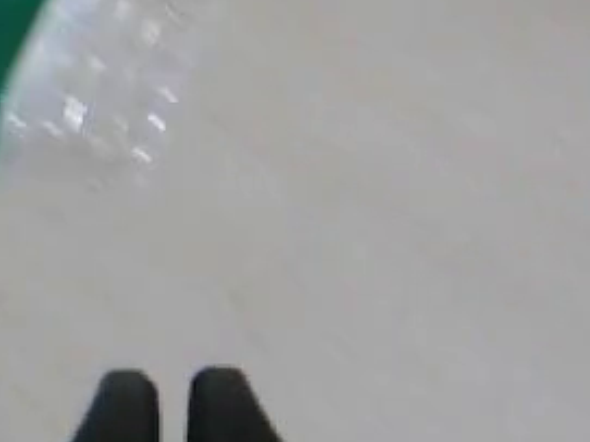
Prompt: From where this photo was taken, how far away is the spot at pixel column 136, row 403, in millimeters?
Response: About 106 millimeters

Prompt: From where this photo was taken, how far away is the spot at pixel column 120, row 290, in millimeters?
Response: About 331 millimeters

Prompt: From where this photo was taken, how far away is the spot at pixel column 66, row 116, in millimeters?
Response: About 329 millimeters

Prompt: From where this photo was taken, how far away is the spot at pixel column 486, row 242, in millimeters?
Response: About 337 millimeters

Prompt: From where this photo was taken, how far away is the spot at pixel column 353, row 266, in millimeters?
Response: About 335 millimeters

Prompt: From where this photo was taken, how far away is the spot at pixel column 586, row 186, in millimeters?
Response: About 339 millimeters

